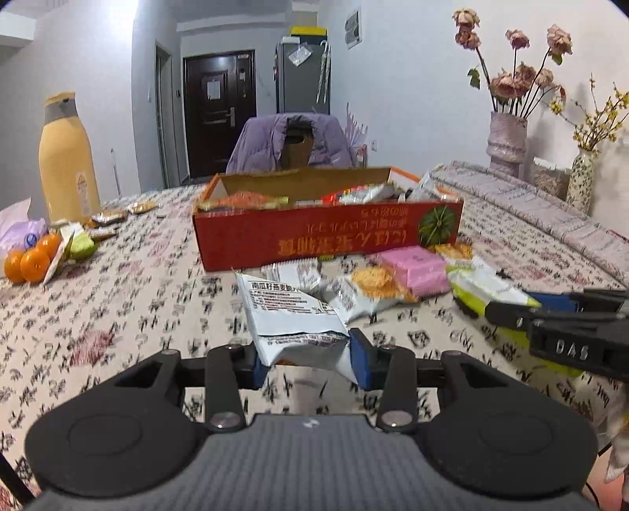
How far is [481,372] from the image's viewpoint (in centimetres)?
7.9

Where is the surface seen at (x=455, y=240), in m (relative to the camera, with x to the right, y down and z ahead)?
(0.192, -0.029, 0.361)

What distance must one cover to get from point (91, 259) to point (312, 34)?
131.84 inches

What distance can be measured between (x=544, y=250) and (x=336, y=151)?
3.509ft

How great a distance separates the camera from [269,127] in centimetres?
121.2

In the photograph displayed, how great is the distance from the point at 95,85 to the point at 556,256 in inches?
127.86

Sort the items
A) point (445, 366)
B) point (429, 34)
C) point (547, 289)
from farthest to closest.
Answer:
point (429, 34), point (547, 289), point (445, 366)

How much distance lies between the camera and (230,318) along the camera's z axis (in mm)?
247

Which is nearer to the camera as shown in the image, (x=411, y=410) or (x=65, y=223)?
(x=411, y=410)

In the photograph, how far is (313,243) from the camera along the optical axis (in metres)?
0.323

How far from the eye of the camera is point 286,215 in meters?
0.300

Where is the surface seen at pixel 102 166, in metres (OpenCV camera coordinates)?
(-2.010, -0.912, 2.175)

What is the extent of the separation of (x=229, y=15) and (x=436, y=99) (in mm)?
3998

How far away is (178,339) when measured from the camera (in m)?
0.220

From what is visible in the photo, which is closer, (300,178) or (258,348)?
(258,348)

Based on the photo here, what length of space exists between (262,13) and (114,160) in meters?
3.181

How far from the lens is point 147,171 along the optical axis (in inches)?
102.13

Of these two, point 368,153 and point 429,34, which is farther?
point 368,153

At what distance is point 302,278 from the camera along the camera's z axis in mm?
284

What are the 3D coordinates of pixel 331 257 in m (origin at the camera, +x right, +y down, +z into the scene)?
(0.023, -0.006, 0.339)

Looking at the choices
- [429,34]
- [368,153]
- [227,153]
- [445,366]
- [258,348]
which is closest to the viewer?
[445,366]

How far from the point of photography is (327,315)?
14.8cm

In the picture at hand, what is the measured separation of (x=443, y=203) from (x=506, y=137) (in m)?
0.606
